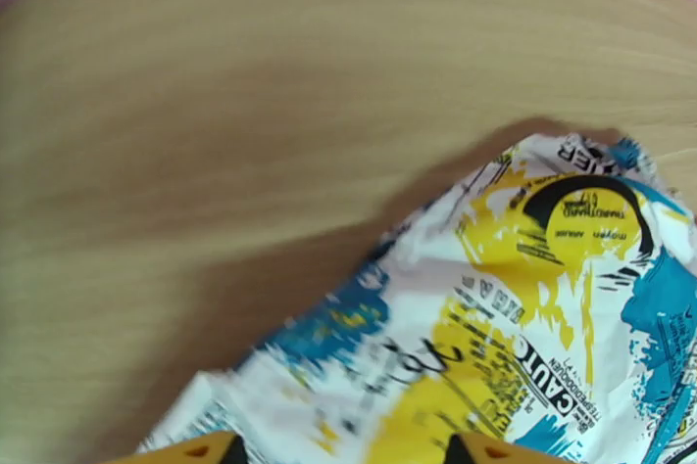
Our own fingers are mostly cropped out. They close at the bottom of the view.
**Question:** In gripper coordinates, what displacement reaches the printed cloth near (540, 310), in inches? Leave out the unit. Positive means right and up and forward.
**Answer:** 3.6, -0.8, 3.2

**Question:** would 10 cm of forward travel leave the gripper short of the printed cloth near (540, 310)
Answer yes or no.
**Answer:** no

